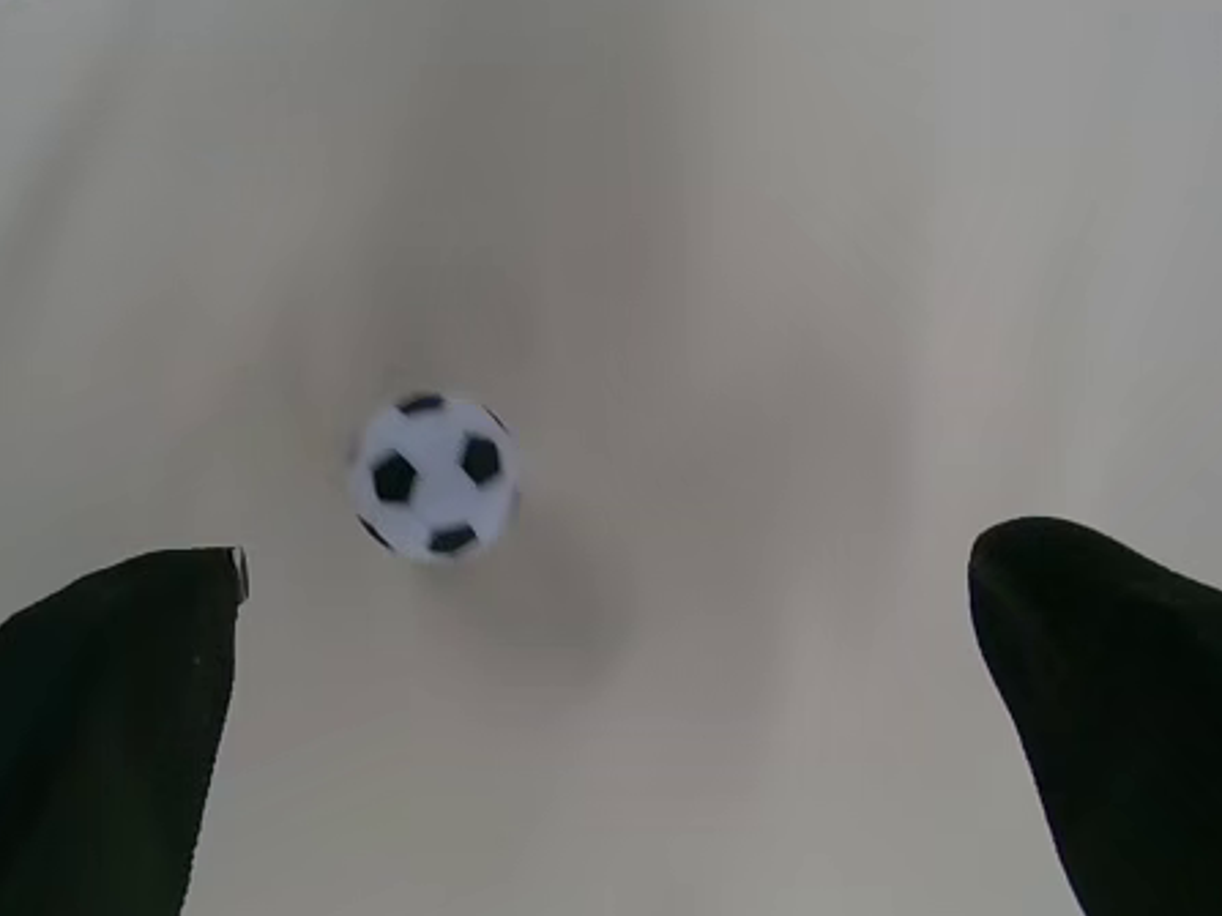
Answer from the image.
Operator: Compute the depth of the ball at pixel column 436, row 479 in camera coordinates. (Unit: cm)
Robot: roughly 13.2 centimeters
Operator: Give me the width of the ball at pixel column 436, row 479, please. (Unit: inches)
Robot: roughly 0.9 inches
